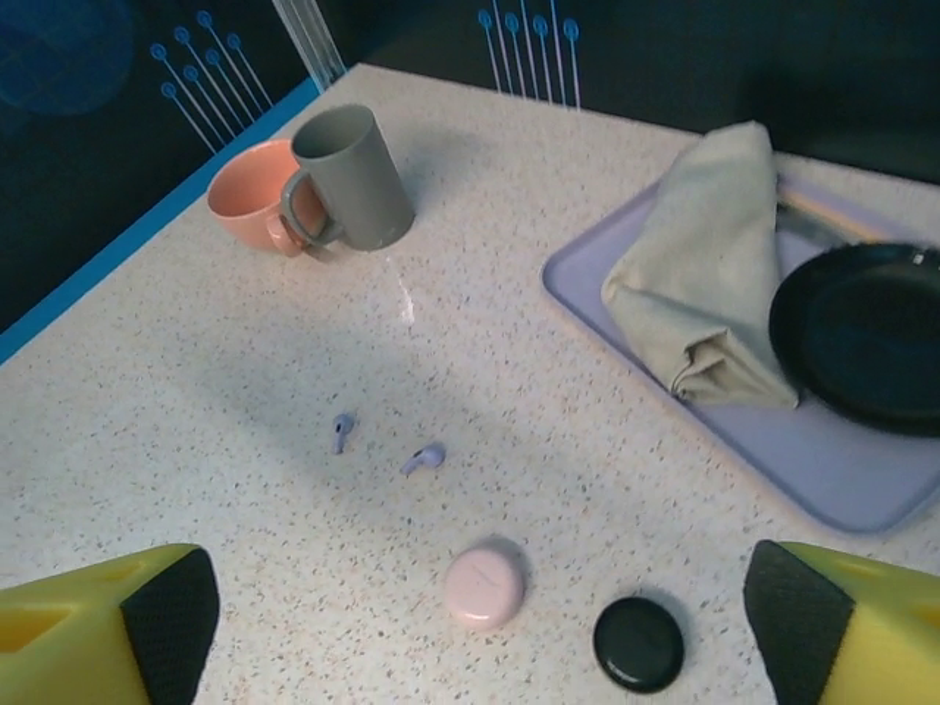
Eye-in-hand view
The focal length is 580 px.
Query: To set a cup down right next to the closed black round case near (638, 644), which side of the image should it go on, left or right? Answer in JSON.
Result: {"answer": "right"}
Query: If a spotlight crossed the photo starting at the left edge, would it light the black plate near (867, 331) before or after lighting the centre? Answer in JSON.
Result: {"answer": "after"}
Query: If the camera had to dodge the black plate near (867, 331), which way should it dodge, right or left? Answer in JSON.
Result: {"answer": "left"}
